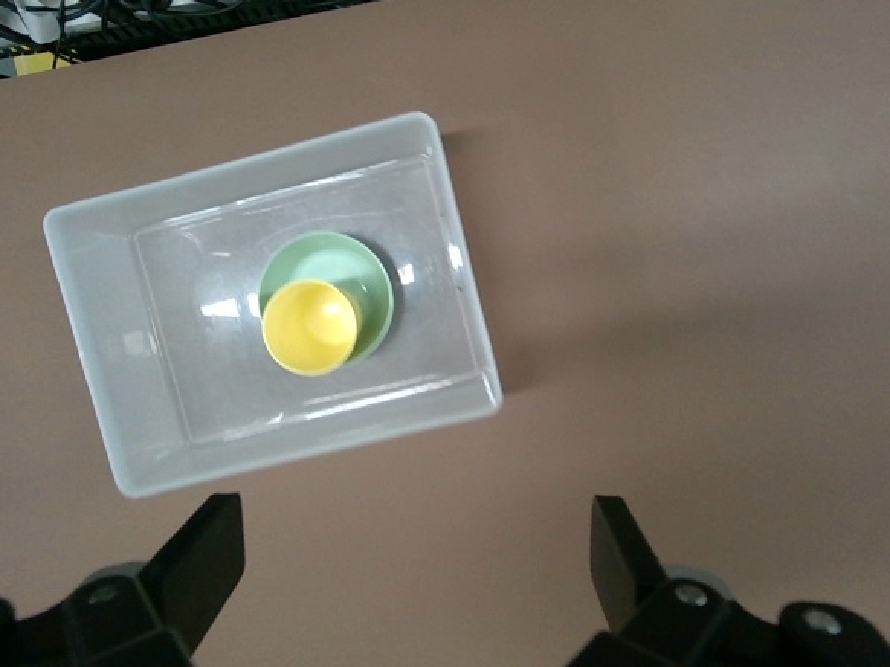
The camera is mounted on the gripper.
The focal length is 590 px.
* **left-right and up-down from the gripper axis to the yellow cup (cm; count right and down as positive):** (-12, -2)
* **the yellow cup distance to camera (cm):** 51
